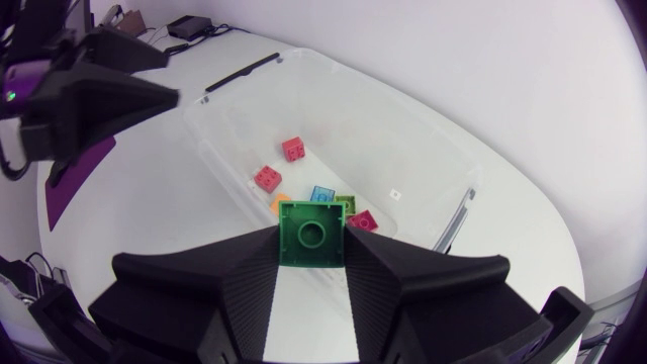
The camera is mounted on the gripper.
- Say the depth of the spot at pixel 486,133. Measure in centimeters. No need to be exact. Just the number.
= 43
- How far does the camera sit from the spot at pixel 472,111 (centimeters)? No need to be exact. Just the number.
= 42
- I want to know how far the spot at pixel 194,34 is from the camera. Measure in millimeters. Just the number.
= 692
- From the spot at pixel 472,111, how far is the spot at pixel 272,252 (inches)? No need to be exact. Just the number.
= 21
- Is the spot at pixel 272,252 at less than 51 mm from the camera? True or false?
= false
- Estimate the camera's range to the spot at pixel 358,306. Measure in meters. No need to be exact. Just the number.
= 0.07
